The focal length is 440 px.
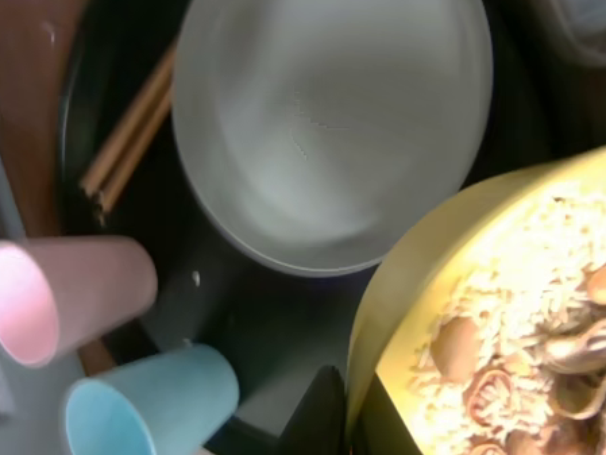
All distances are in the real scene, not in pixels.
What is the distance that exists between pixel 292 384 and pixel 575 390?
8.02 inches

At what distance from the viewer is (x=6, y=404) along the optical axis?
36.6cm

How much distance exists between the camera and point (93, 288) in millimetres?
287

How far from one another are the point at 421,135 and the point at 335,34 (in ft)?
0.243

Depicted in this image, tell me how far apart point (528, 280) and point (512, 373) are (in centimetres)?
2.6

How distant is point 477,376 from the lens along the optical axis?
11.2 centimetres

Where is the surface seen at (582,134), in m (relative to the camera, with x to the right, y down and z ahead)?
(0.122, -0.041, 0.180)

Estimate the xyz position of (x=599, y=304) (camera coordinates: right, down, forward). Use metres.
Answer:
(0.081, 0.021, 0.111)

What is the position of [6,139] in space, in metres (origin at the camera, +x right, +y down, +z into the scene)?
(-0.267, -0.079, 0.421)

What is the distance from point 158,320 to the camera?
0.347 meters

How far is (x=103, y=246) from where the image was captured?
0.314 metres

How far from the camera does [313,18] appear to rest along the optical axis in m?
0.241

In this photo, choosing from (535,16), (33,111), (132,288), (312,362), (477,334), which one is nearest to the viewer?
(477,334)

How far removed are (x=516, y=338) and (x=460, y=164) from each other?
10.9cm

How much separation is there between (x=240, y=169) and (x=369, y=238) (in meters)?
0.097

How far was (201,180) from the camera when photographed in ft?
0.926

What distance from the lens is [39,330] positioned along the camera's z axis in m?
0.306

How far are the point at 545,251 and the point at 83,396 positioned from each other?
26.3 centimetres

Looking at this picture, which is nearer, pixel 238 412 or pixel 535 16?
pixel 535 16

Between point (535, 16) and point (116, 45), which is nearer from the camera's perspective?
point (535, 16)

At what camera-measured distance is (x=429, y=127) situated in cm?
21.4

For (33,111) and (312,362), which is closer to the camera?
(312,362)

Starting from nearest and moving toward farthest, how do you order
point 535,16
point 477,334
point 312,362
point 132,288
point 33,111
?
1. point 477,334
2. point 535,16
3. point 312,362
4. point 132,288
5. point 33,111
